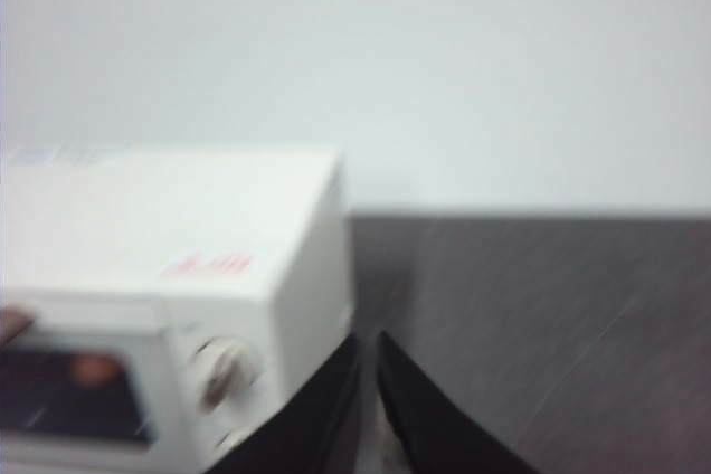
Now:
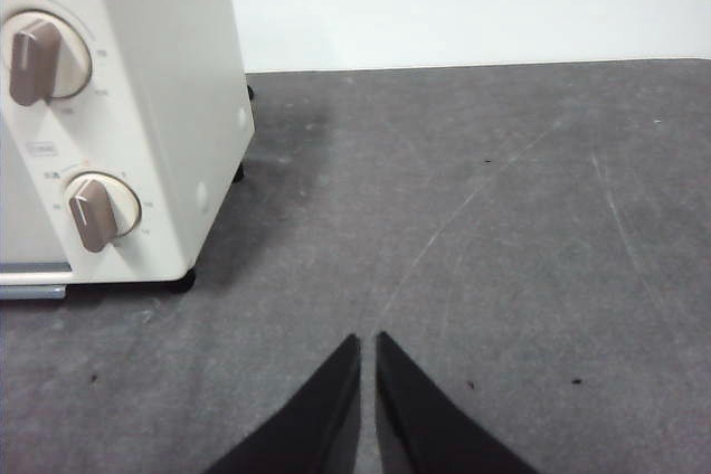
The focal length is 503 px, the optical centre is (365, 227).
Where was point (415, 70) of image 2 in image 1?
[494, 215]
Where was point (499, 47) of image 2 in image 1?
[576, 198]
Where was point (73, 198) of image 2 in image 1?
hidden
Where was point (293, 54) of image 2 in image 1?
[382, 196]
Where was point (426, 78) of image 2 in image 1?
[504, 227]
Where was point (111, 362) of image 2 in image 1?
out of view
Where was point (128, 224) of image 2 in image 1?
hidden
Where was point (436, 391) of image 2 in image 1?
on the gripper
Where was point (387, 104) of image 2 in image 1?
[467, 262]
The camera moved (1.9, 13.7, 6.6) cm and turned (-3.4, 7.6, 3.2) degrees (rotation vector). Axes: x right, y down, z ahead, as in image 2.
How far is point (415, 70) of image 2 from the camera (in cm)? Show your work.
Match in image 1: (494, 215)
Lens distortion: small
Corrected for the turn = (494, 215) rotated by (3.4, -7.6, -3.2) degrees = (424, 180)
Shift in y = 180 - 70 = 110 px
Pixels from centre = 180 - 227 = -47 px
Depth = (focal length * move down - pixels from centre * move ahead) / shift = (503 * 13.7 - (-47) * 6.6) / 110 = (6891.1 - (-310.2)) / 110 = 7201.3 / 110 = 65.5 cm
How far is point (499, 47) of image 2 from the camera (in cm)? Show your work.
Match in image 1: (576, 198)
Lens distortion: small
Corrected for the turn = (576, 198) rotated by (3.4, -7.6, -3.2) degrees = (500, 160)
Shift in y = 160 - 47 = 113 px
Pixels from centre = 160 - 227 = -67 px
Depth = (focal length * move down - pixels from centre * move ahead) / shift = (503 * 13.7 - (-67) * 6.6) / 113 = (6891.1 - (-442.2)) / 113 = 7333.3 / 113 = 64.9 cm
